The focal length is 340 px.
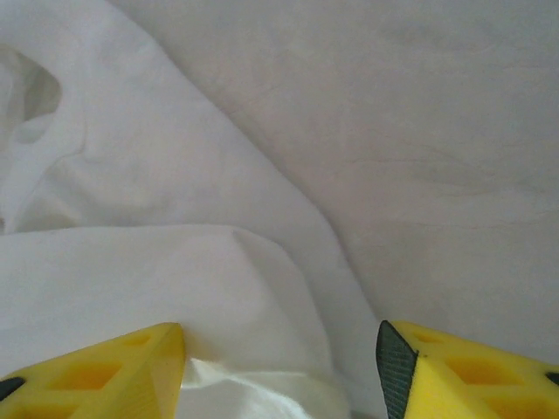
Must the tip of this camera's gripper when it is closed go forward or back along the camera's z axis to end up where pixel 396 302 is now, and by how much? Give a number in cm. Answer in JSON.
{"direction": "forward", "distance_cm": 5.9}

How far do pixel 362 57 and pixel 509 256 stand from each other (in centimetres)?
11.2

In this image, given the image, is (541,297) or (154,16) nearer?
(541,297)

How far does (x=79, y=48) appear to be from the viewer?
0.206 m

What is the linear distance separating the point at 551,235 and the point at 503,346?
49mm

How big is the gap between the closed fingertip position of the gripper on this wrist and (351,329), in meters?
0.074

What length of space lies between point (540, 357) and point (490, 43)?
0.436 feet

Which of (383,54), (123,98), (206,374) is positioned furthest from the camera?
(123,98)

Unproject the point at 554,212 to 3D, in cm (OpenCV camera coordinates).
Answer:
(11.2, 0.1, 13.7)

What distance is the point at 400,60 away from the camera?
161 millimetres

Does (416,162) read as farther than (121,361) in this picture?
Yes

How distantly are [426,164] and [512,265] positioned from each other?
5.4 cm

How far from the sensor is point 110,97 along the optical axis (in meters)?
0.193

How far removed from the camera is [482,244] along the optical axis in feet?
0.470

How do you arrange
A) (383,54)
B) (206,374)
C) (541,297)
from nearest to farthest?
1. (206,374)
2. (541,297)
3. (383,54)

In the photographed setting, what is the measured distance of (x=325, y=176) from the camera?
167 mm

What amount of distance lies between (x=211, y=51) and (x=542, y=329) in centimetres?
20.6

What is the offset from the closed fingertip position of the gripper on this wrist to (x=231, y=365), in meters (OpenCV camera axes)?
(-0.014, 0.010, 0.008)

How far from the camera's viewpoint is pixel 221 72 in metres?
0.190

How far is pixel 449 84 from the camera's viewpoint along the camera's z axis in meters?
0.153

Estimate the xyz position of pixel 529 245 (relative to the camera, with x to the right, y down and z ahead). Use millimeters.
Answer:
(103, 14, 138)

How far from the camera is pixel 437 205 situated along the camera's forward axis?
0.150m

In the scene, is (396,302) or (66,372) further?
(396,302)

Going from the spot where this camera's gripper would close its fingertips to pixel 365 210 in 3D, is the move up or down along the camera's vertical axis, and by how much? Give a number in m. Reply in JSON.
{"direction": "up", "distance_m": 0.035}

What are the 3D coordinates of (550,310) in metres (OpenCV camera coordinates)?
(0.108, 0.039, 0.134)

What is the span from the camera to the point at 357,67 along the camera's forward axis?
0.167 m

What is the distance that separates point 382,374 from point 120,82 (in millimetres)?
199
